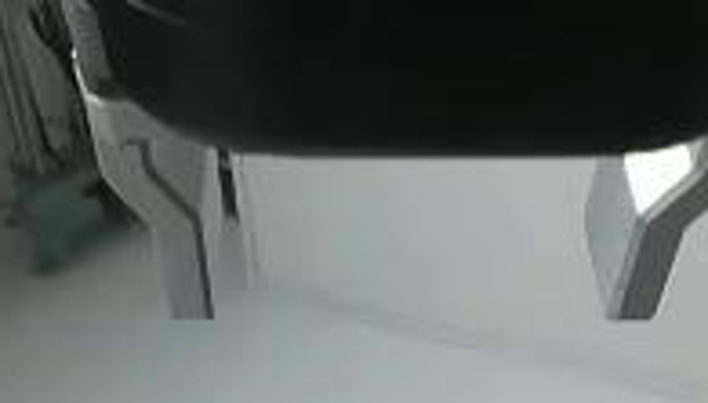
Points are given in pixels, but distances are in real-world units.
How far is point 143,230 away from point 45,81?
33.5cm

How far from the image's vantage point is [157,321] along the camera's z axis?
5.991ft

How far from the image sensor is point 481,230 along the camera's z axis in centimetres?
158.7

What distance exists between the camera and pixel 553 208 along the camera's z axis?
1504 mm

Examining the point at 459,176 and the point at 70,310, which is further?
the point at 70,310

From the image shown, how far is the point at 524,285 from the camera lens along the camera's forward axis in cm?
158.9

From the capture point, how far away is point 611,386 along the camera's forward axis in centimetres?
157.6

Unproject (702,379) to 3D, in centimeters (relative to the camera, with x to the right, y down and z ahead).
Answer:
(47.2, 24.2, 150.3)

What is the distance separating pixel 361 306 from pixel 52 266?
62.1 centimetres

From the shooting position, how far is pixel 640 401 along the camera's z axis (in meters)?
1.543

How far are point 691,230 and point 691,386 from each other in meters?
0.240

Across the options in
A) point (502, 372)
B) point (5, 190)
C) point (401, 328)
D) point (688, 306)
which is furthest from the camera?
point (5, 190)

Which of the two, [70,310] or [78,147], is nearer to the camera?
[70,310]

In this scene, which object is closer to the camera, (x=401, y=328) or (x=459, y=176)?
(x=459, y=176)

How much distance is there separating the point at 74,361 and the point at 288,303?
0.361 metres

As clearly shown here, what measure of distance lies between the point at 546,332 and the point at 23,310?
89.6 cm

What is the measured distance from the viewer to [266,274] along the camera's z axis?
6.143ft

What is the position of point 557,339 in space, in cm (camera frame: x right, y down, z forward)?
(29.3, 19.9, 159.2)

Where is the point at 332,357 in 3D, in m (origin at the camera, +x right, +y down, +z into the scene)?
(-0.033, 0.240, 1.687)

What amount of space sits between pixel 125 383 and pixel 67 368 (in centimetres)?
11.7

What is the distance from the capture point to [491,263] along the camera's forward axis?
1604 millimetres

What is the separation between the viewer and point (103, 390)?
1.659 meters

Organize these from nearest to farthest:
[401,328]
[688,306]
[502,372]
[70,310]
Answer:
1. [688,306]
2. [502,372]
3. [401,328]
4. [70,310]
